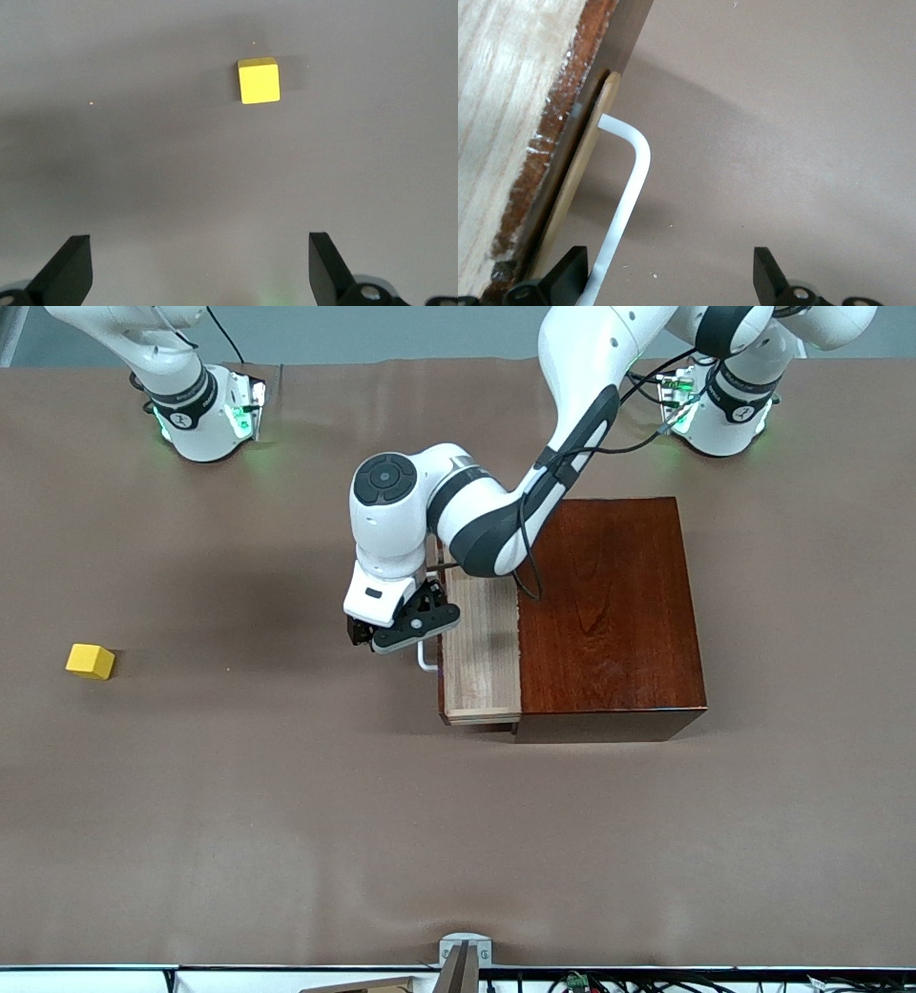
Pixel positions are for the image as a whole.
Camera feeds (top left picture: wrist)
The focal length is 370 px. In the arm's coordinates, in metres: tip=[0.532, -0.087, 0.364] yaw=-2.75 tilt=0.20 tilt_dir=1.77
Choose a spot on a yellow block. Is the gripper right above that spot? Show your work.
Yellow block: pixel (260, 80)
Where the gripper would land: (223, 67)
Error right in the picture ≈ 0.047 m
Error up in the picture ≈ -0.007 m
Picture right, in the arm's axes = (cos(yaw), sin(yaw)) = (cos(-2.75), sin(-2.75)) = (-0.924, -0.382)
Picture up, in the arm's axes = (-sin(yaw), cos(yaw)) = (0.382, -0.924)
Move = error right × picture right + error up × picture up = 0.047 × (-0.924, -0.382) + (-0.007) × (0.382, -0.924) = (-0.046, -0.011) m
Target = tip + move = (0.532, -0.087) + (-0.046, -0.011) = (0.486, -0.098) m
Distance to move = √((-0.046)² + (-0.011)²) = 0.047 m
Lined up (within 0.02 m)? 0.047 ≥ 0.02, so no
